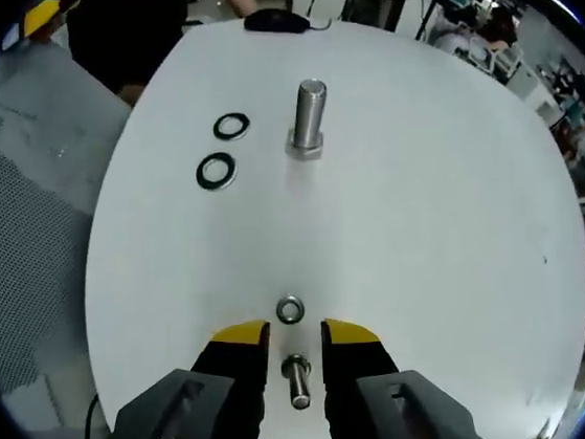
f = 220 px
How wide does the hand have to open to take the small shiny metal washer? Answer: 0.8 inches
Distance of the short silver bolt from the lens? Answer: 4.1 inches
Can you tell how far the upright silver threaded stud is from the camera? Answer: 5.5 inches
Identify the one closer to the camera: the white round table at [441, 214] or the small shiny metal washer. Answer: The small shiny metal washer
